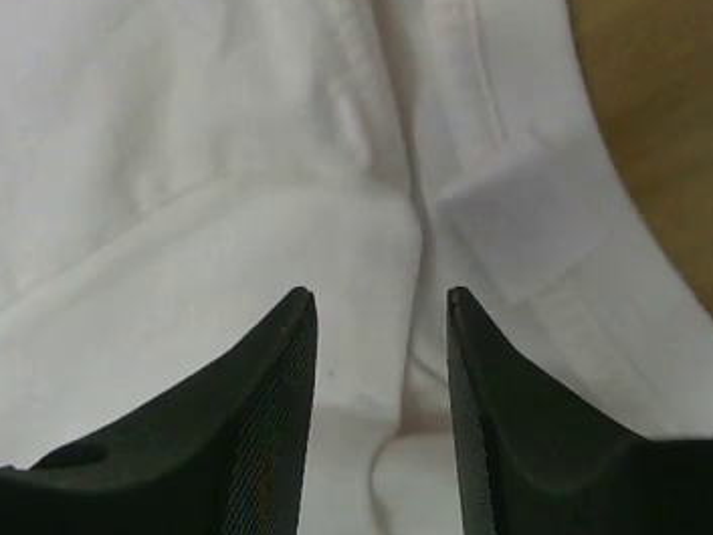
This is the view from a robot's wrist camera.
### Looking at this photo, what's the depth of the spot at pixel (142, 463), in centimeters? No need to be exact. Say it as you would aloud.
seven centimetres

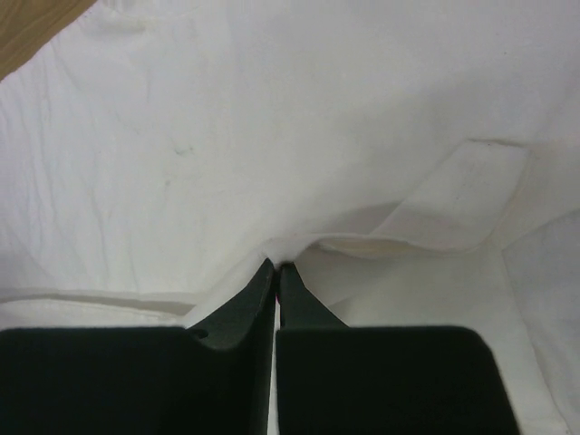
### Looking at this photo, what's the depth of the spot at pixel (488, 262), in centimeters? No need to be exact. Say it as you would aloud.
fifteen centimetres

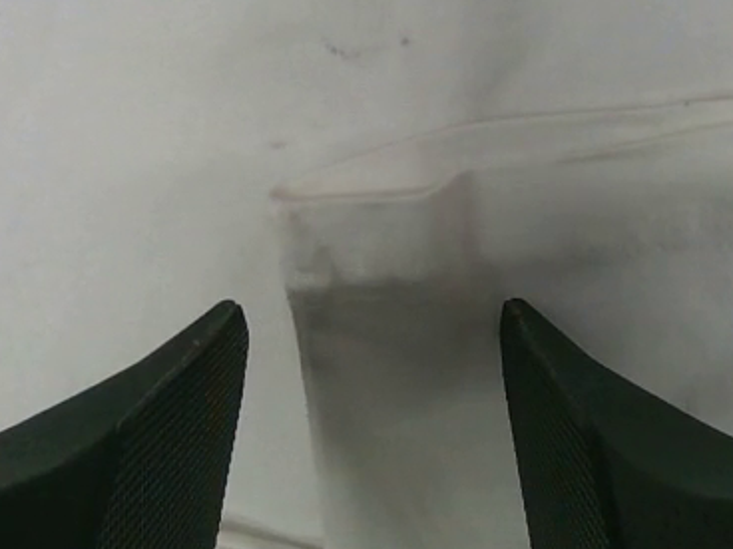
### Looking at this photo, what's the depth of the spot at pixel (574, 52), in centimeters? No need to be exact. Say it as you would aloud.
thirteen centimetres

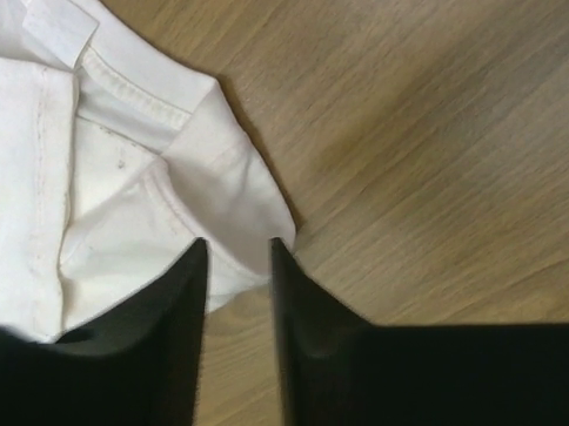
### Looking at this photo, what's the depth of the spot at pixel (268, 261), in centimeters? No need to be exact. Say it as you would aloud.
twenty centimetres

